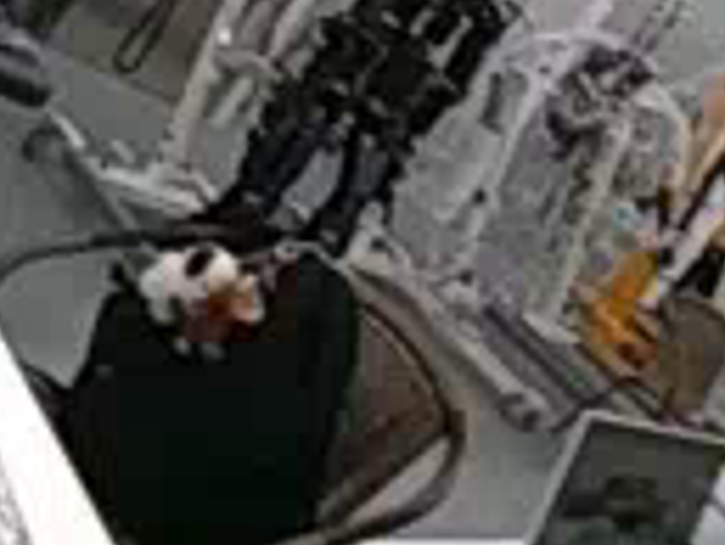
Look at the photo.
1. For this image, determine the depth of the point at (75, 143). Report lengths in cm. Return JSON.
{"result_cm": 359.2}
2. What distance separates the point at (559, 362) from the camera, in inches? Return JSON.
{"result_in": 222.5}
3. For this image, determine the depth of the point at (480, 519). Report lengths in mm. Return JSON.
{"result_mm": 3704}
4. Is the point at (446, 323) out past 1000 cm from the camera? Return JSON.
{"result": false}
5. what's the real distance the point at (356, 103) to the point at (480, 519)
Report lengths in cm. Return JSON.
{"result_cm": 127.2}
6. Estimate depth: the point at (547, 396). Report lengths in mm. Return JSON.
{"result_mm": 5058}
